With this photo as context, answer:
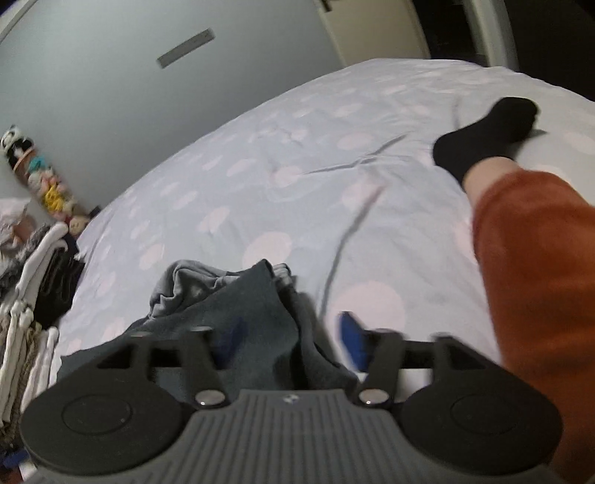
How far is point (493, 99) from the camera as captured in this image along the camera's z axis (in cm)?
39.9

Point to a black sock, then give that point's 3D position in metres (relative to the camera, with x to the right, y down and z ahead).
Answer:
[487,130], at (0.271, -0.164, 0.288)

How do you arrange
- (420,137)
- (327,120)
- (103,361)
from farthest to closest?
(327,120), (420,137), (103,361)

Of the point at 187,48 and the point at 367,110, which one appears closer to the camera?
the point at 367,110

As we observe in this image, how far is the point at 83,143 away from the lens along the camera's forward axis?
5.348 feet

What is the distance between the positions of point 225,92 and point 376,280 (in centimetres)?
199.4

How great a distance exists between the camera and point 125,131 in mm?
1706

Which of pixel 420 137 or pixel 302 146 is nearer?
pixel 420 137

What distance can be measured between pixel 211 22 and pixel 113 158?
4.226 feet

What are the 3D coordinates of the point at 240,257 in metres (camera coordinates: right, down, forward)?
(-0.068, 0.010, 0.359)

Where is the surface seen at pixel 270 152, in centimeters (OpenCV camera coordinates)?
(-4.9, -21.1, 58.2)

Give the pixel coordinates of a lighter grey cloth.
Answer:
(186, 283)

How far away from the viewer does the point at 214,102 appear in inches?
70.02

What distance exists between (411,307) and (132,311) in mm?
400

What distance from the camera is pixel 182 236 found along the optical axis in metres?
0.476

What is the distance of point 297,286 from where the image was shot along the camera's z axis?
284mm

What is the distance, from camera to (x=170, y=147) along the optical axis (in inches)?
73.87

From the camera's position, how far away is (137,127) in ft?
5.644

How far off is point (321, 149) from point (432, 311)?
0.375 meters
